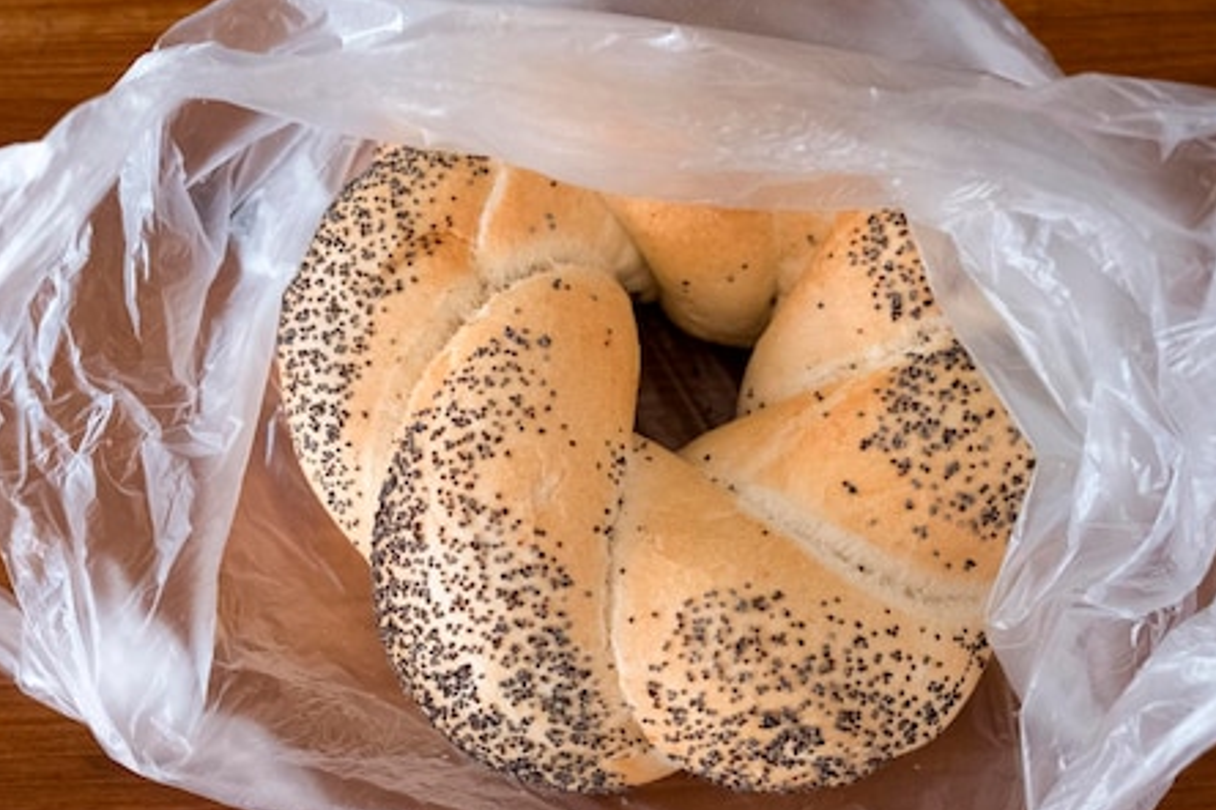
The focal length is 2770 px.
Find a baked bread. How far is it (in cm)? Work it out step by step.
Location: (628, 529)
Edges: (288, 288), (984, 649)
Span in pixels = √((984 − 288)² + (649 − 288)²) = 784 px
Actual span ≈ 15.0 cm
Distance from the camera = focal length × actual span / span in pixels = 2770 × 15.0 / 784 = 53.0 cm
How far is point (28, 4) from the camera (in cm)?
60.3
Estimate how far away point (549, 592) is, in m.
0.521
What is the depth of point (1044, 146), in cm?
50.8
